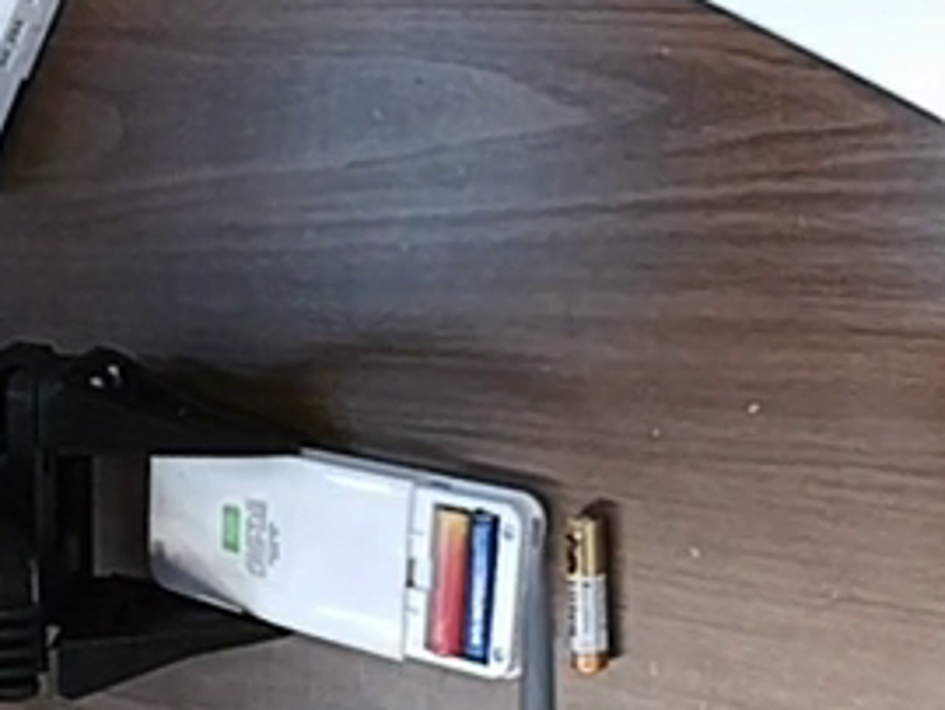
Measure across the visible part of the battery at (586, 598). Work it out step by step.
Real span: about 4.4 cm
Endpoints: (582, 515), (591, 672)
Apparent span = sqrt((591 - 582)^2 + (672 - 515)^2) = 157 px
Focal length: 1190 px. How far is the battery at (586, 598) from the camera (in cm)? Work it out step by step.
Distance from the camera = focal length * real span / apparent span = 1190 * 4.4 / 157 = 33.4 cm
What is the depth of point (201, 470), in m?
0.37
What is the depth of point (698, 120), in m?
0.31
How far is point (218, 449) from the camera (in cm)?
34.6
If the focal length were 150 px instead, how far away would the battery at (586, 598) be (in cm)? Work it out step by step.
Distance from the camera = focal length * real span / apparent span = 150 * 4.4 / 157 = 4.2 cm
